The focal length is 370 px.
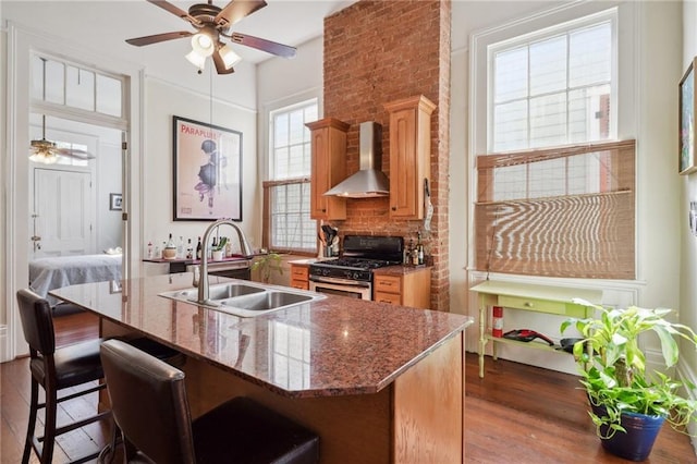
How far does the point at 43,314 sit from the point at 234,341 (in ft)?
3.17

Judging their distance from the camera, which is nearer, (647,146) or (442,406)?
(442,406)

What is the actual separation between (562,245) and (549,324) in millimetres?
705

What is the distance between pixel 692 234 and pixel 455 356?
6.58 ft

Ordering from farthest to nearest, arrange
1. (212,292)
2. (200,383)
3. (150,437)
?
(212,292) > (200,383) > (150,437)

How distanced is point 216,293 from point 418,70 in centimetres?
298

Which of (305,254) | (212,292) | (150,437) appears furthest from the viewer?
(305,254)

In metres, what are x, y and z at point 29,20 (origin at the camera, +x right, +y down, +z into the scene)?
(-3.04, -2.02, 3.49)

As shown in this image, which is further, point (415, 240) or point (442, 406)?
point (415, 240)

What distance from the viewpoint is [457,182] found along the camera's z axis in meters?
3.73

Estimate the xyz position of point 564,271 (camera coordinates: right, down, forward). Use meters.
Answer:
(1.85, 0.34, 3.14)

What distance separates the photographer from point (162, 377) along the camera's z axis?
2.79ft

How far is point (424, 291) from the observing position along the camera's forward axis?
3525 mm

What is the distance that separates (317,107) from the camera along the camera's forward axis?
497cm

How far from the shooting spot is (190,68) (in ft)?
15.9

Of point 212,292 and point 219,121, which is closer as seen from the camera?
point 212,292

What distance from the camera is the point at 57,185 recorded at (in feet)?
22.5

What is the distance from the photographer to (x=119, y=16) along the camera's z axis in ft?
13.5

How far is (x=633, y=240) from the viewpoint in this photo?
2844mm

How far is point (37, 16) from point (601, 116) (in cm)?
525

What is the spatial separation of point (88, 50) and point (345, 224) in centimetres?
335

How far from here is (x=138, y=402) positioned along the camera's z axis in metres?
0.91

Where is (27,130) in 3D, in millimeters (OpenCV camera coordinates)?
(-3049, -968, 3477)
